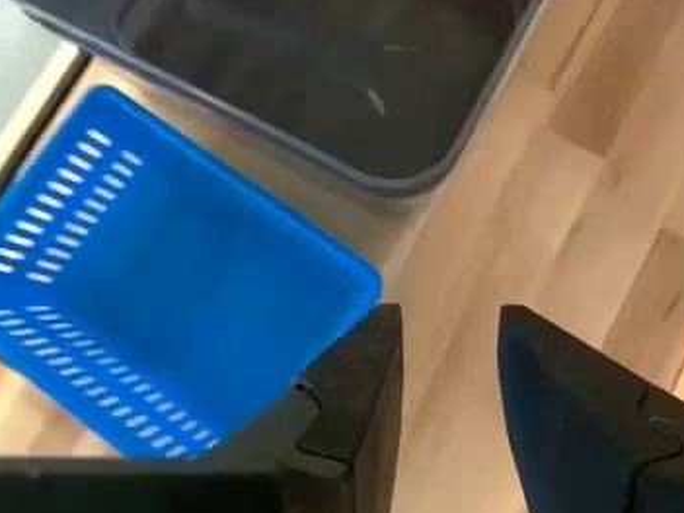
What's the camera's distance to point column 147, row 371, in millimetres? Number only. 322
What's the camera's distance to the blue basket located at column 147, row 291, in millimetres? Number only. 329
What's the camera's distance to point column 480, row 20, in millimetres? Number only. 346
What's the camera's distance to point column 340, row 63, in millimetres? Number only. 352
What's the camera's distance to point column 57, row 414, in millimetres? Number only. 369
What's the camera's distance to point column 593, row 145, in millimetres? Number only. 346
